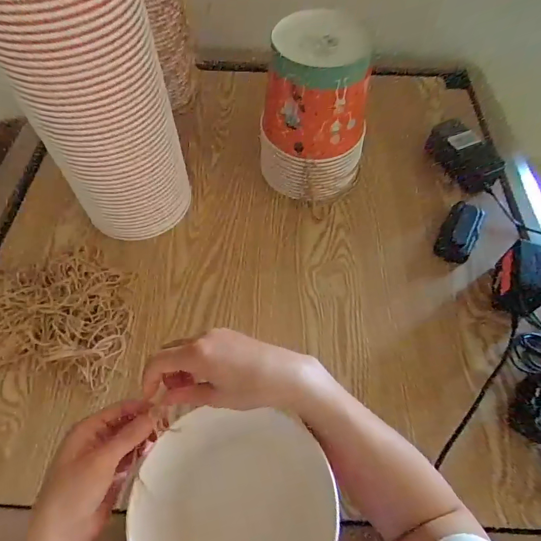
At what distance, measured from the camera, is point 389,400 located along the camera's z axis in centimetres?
46.8

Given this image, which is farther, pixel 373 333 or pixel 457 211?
pixel 457 211

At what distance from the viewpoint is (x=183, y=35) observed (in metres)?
0.665

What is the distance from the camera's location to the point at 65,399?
460 millimetres

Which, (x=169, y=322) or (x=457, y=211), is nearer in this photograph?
(x=169, y=322)

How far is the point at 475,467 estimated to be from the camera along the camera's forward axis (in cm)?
43.9

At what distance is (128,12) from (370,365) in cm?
49.5

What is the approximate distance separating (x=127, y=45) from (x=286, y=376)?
407mm

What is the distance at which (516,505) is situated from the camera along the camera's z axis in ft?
1.361

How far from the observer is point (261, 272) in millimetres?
559

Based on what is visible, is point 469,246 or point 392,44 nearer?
point 469,246

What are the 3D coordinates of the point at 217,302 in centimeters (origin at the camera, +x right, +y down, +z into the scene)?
(-7.4, 4.5, 53.3)

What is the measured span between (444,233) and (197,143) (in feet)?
1.484

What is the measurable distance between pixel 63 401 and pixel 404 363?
1.389 feet

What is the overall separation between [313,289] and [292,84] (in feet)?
0.890

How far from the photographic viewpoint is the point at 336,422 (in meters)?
0.314

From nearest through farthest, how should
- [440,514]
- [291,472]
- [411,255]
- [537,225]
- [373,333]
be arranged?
[440,514] → [291,472] → [373,333] → [411,255] → [537,225]

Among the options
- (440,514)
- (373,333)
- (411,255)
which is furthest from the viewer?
(411,255)

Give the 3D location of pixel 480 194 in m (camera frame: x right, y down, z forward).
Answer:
(0.333, -0.120, 0.607)

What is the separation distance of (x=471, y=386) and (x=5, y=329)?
23.13 inches

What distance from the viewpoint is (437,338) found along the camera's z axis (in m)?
0.508

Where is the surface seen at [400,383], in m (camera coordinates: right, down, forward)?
(0.163, 0.141, 0.479)

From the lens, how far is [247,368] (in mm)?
306
